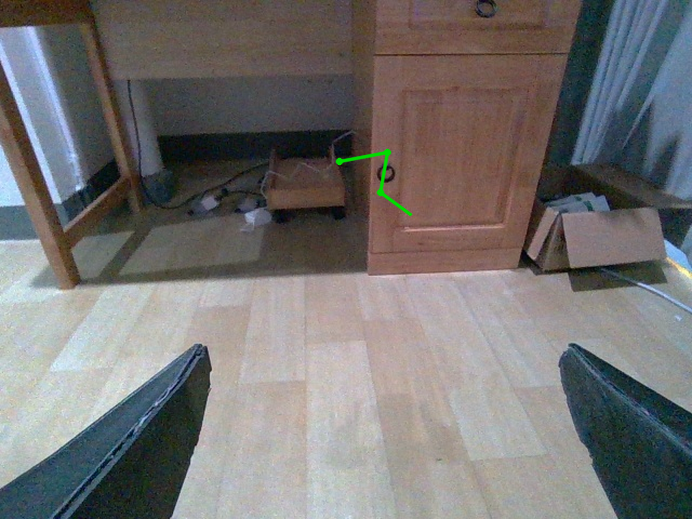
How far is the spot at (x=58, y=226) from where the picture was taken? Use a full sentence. The spot at (x=58, y=226) lies at roughly 1031 mm from the camera.
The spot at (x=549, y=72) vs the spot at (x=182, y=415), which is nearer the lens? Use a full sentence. The spot at (x=549, y=72) and the spot at (x=182, y=415) differ in depth, and the closer of them is the spot at (x=182, y=415).
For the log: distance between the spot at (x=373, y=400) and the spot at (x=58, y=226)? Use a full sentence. The estimated distance from the spot at (x=58, y=226) to the spot at (x=373, y=400) is 855 mm.
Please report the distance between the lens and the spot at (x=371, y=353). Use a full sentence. From where the picture was taken, the spot at (x=371, y=353) is about 877 mm away.
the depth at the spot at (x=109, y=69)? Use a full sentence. Measured from the camera, the spot at (x=109, y=69) is 1307 mm away.
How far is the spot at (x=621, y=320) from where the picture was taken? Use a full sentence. The spot at (x=621, y=320) sits 948 mm from the camera.
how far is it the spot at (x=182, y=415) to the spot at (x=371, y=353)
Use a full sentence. Measured point to point, the spot at (x=182, y=415) and the spot at (x=371, y=353) are 810 mm apart.
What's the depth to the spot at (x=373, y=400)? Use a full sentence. The distance between the lens and the spot at (x=373, y=400) is 772 mm.
